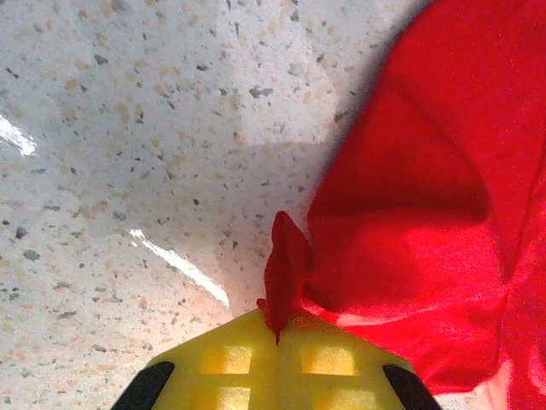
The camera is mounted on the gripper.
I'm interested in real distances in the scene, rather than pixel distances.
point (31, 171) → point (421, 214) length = 11.1 centimetres
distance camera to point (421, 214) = 10.6 centimetres
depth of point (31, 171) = 8.1 centimetres
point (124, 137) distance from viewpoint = 8.4 centimetres
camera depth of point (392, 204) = 10.7 centimetres
